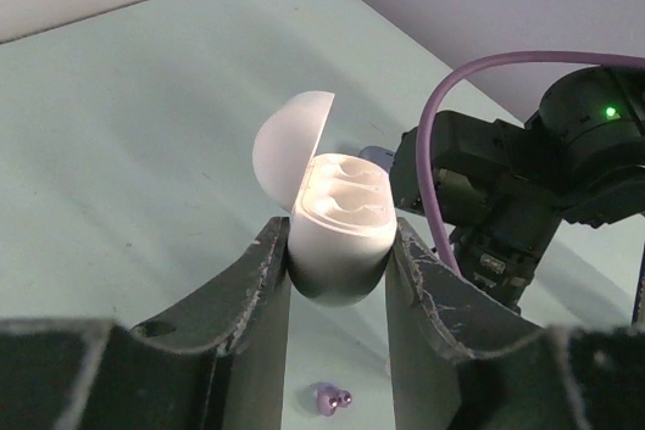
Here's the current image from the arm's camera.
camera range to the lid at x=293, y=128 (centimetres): 12.0
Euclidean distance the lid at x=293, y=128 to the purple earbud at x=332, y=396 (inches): 13.9
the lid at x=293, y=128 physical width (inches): 0.5
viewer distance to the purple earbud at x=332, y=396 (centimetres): 41.5
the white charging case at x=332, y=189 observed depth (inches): 4.8
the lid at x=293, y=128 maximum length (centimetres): 2.7
